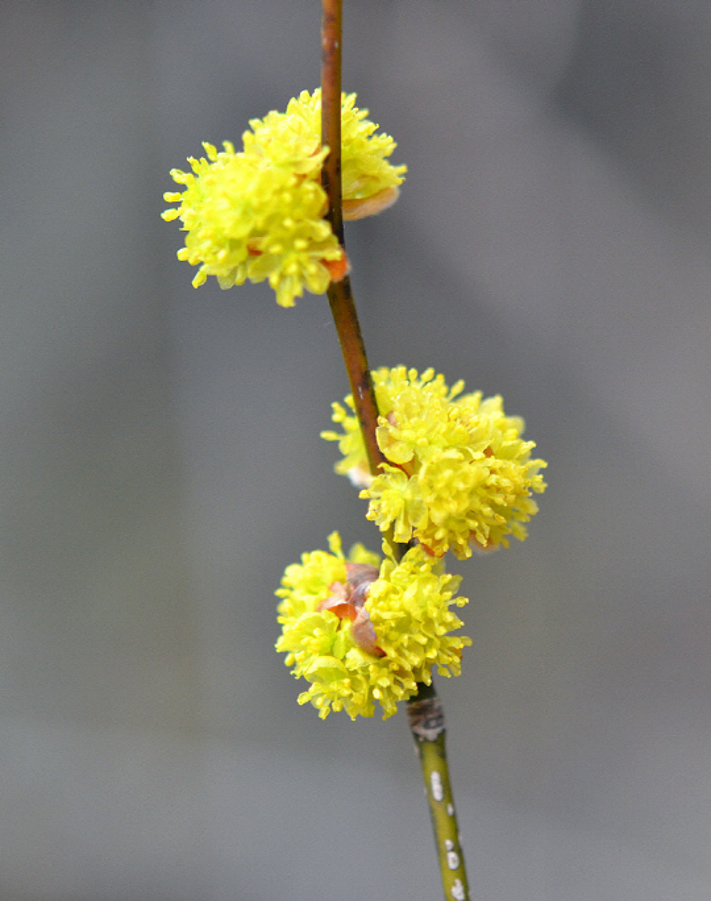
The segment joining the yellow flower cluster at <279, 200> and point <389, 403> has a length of 2cm.
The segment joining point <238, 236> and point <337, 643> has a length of 3cm.
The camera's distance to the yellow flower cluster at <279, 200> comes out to 8cm.
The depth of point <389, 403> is 9cm.
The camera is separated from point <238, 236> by 9cm.
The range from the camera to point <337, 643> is 9cm.
